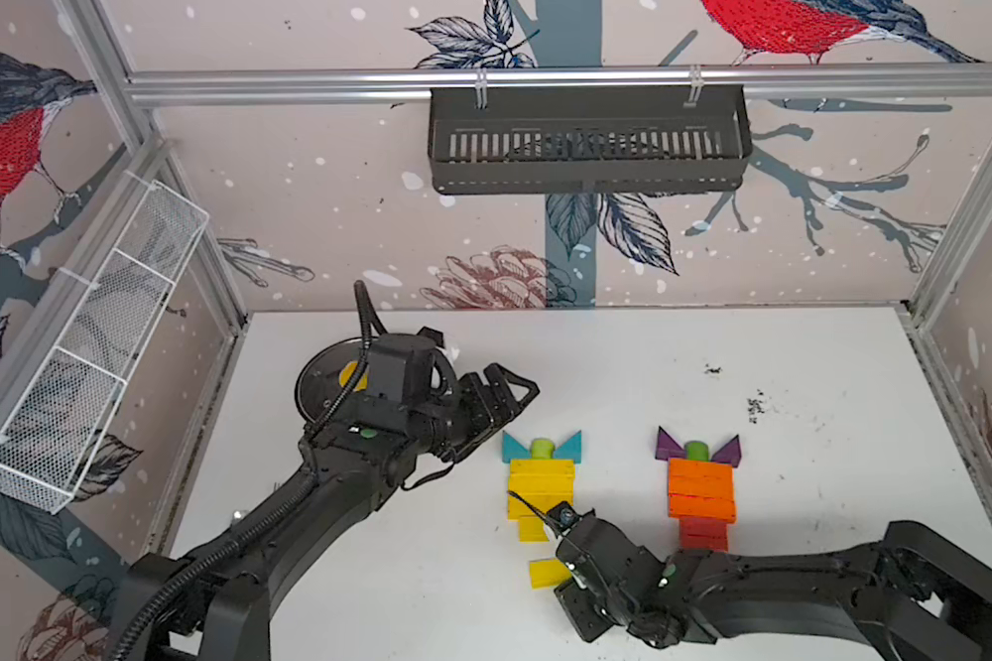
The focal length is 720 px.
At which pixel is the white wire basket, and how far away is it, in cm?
(71, 396), 84.3 cm
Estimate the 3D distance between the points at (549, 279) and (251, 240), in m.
0.490
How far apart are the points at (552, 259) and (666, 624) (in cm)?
69.8
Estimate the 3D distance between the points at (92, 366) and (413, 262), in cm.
54.0
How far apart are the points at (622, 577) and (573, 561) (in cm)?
5.0
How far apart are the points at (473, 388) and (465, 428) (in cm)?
4.3
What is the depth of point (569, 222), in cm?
114.9
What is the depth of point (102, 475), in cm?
92.9
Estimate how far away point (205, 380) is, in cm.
120.5
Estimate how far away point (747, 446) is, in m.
1.054
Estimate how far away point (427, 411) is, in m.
0.743
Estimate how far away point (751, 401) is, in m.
1.111
